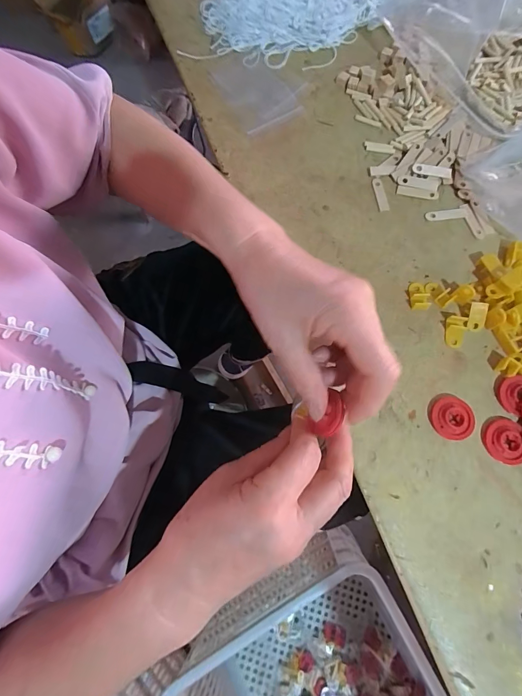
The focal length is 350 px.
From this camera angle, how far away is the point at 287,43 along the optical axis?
0.375 metres

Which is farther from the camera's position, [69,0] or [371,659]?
[69,0]

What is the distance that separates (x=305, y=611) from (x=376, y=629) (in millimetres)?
169

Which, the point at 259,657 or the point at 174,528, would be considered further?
the point at 259,657

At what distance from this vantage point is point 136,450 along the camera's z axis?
37.6 centimetres

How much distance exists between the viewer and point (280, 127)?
355mm

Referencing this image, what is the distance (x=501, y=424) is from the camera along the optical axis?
269mm

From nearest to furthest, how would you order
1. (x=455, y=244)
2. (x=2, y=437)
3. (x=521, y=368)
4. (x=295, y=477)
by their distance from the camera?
(x=295, y=477) < (x=2, y=437) < (x=521, y=368) < (x=455, y=244)

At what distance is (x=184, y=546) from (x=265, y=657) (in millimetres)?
909

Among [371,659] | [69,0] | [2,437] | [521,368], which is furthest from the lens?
[69,0]

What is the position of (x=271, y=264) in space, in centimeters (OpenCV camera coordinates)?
(0.7, -5.4, 21.1)

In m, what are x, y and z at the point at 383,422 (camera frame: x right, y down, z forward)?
(0.100, 0.058, 0.280)

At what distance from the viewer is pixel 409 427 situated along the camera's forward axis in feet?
0.913

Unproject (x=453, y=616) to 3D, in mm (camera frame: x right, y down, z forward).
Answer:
(133, 181, 250)

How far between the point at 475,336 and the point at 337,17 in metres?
0.404

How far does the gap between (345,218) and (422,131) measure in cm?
13.1

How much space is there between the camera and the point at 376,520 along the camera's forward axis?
0.267 meters

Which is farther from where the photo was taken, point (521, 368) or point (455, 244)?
point (455, 244)

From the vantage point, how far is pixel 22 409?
0.782 ft

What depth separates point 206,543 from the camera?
208 mm

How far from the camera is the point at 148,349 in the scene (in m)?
0.431

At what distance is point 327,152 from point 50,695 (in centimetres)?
48.2
